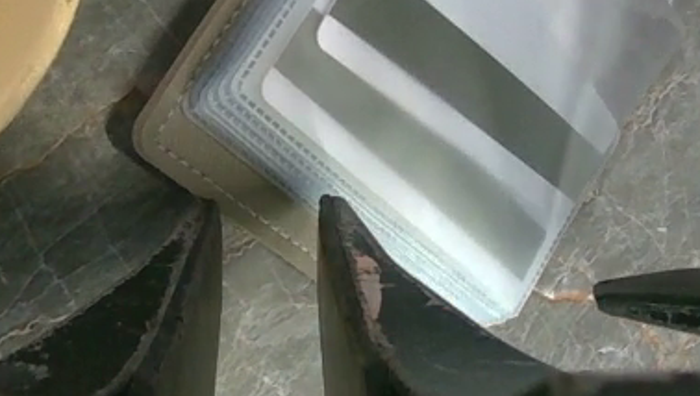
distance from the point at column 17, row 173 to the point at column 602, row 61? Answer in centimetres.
12.1 cm
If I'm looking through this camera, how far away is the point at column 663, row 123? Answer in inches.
9.1 in
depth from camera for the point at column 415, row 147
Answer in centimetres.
15.6 cm
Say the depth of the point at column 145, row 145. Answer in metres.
0.139 m
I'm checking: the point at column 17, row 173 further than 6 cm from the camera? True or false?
True
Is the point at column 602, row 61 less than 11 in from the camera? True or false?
True
